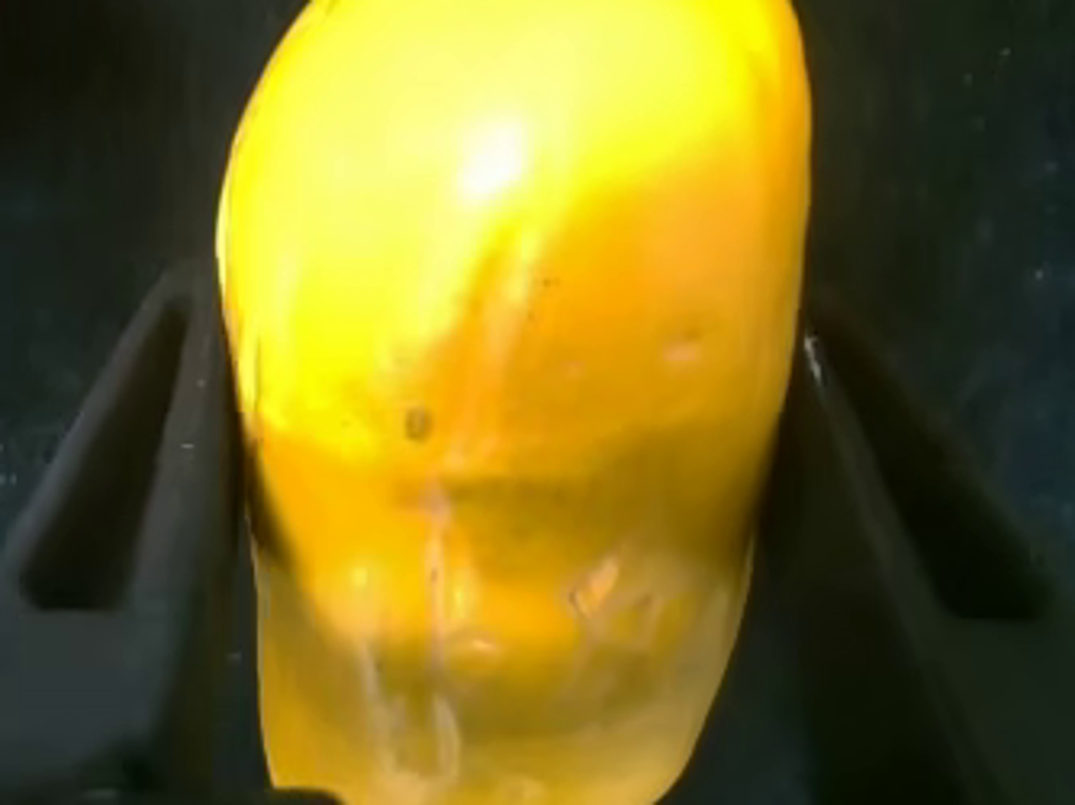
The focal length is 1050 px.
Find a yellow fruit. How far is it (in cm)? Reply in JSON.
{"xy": [523, 188], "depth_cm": 8.6}
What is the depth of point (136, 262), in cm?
13.0
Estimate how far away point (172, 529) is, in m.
0.09
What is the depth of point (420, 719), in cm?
10.8
